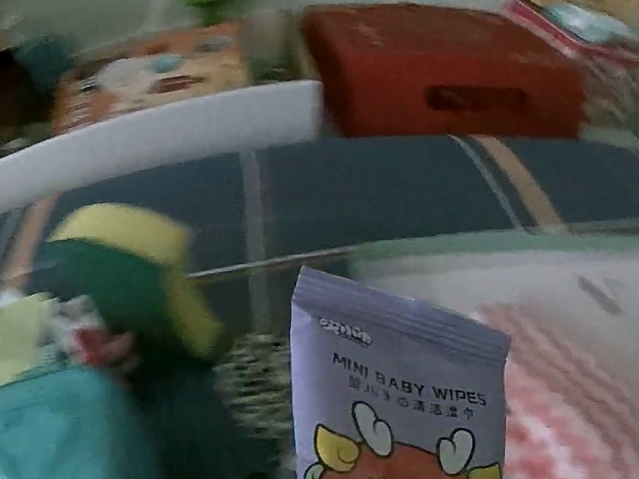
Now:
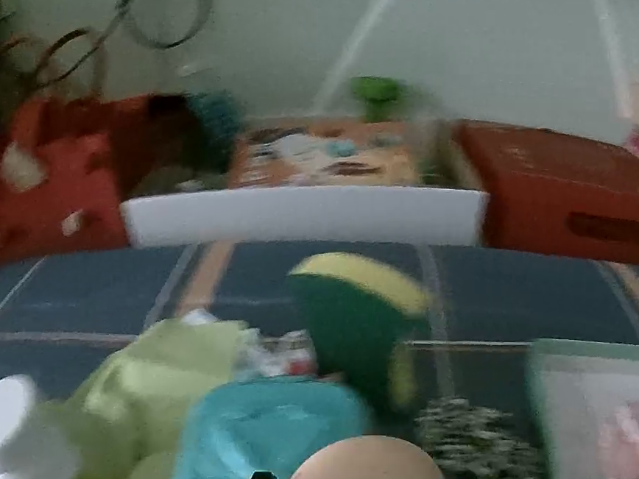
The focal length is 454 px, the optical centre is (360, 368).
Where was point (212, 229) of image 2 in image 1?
[39, 184]
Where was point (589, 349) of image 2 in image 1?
[431, 246]
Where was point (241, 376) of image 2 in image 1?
[43, 355]
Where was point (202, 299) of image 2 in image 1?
[21, 271]
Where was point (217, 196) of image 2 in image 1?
[35, 151]
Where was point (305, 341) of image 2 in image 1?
[89, 306]
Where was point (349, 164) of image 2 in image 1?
[171, 79]
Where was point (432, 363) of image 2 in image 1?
[246, 290]
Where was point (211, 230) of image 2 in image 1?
[38, 186]
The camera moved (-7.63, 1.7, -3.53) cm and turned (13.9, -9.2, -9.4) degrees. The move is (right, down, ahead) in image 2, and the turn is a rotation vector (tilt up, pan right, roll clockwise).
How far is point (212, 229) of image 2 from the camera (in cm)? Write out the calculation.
In image 1: (39, 184)
Lens distortion: too large to triangulate
Depth by eye ≈ 47.3 cm
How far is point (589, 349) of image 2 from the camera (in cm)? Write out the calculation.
In image 1: (431, 246)
Lens distortion: too large to triangulate
Depth by eye ≈ 31.0 cm
